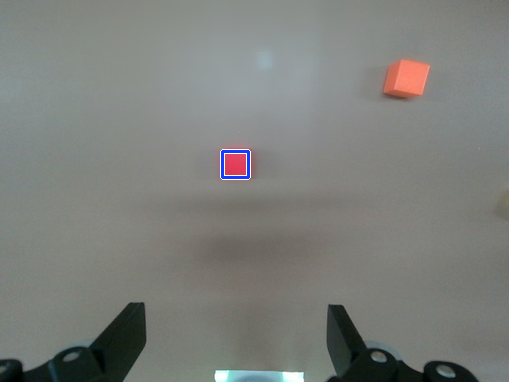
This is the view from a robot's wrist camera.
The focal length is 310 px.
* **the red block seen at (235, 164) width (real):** 52 mm.
